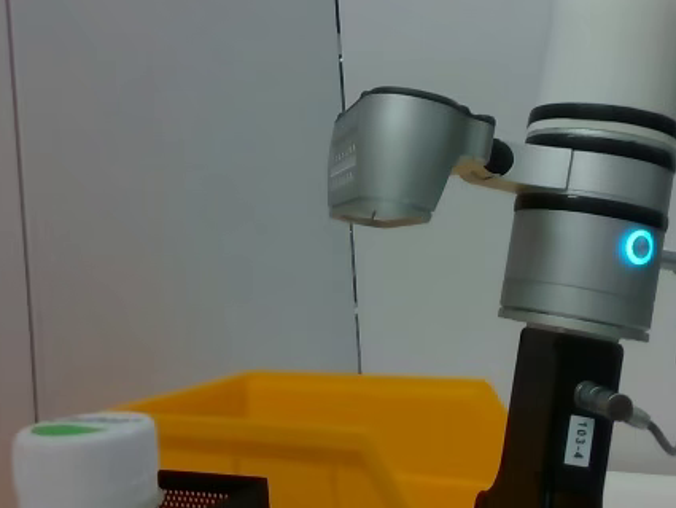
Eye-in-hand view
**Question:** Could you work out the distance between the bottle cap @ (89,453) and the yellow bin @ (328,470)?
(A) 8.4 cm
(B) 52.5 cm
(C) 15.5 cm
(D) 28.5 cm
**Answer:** (D)

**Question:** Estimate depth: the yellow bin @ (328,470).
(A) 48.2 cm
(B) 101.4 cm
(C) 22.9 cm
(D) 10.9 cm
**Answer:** (A)

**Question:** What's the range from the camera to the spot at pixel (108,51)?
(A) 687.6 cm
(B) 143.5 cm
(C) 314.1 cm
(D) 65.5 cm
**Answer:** (D)

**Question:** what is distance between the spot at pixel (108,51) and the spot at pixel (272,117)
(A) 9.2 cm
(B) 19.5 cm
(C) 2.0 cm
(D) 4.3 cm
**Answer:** (B)

